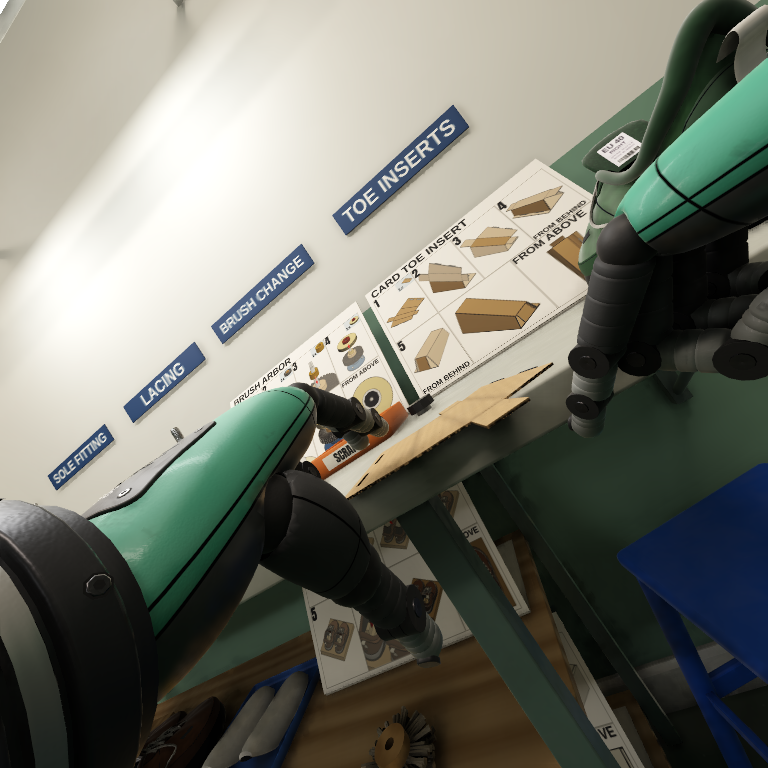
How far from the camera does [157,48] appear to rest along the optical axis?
0.825m

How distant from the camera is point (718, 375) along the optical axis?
2.005 feet

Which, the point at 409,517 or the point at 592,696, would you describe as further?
the point at 592,696

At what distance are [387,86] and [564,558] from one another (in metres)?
1.121

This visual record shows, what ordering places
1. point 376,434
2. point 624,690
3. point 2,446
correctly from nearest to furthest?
point 376,434, point 624,690, point 2,446

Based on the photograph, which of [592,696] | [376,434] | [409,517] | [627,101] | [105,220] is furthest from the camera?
[105,220]

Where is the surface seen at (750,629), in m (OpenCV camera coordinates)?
(0.399, 0.267, 0.345)

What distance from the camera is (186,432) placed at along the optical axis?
0.928m

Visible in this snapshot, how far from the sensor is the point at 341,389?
64.6 centimetres

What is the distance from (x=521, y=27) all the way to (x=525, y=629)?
0.991 metres

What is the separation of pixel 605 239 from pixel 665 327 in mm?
48

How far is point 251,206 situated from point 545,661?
986 millimetres

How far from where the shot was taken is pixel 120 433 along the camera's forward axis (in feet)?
3.248

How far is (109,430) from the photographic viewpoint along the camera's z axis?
3.279 feet

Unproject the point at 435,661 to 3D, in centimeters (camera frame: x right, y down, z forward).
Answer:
(2.1, 11.5, 13.2)

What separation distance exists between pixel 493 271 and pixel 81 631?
2.052 ft

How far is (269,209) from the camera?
796mm

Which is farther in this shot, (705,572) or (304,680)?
(304,680)

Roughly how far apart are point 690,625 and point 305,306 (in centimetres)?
110.3

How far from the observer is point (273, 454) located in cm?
9.7

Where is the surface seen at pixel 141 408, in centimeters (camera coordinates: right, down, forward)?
(-72.8, 7.4, 95.3)

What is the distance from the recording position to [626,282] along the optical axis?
0.102 m
